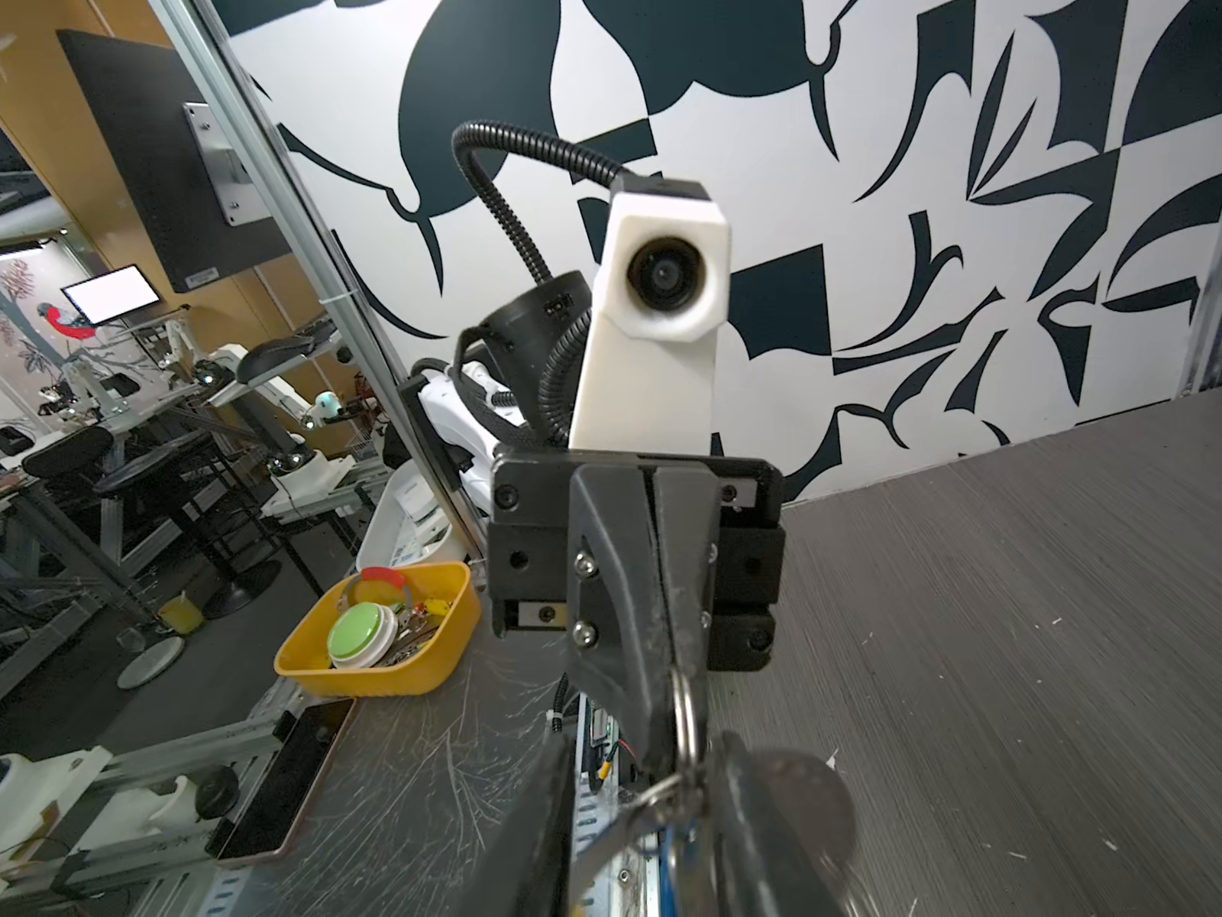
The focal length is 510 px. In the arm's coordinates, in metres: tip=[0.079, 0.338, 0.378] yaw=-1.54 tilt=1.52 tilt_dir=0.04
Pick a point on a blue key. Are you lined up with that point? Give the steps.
Blue key: at (672, 863)
Spot straight below the gripper: below the picture
Error right in the picture ≈ 0.009 m
Error up in the picture ≈ -0.023 m (measured parallel to the ground, though from here the point appears above the landing spot)
Picture right, in the arm's axes = (cos(yaw), sin(yaw)) = (cos(-1.54), sin(-1.54)) = (0.031, -1.000)
Picture up, in the arm's axes = (-sin(yaw), cos(yaw)) = (1.000, 0.031)
Move = error right · picture right + error up · picture up = 0.009 · (0.031, -1.000) + (-0.023) · (1.000, 0.031) = (-0.023, -0.010) m
New position = tip + move = (0.079, 0.338) + (-0.023, -0.010) = (0.056, 0.328) m
Distance to move = √((-0.023)² + (-0.010)²) = 0.025 m
Lined up (within 0.02 m)? 0.025 ≥ 0.02, so no
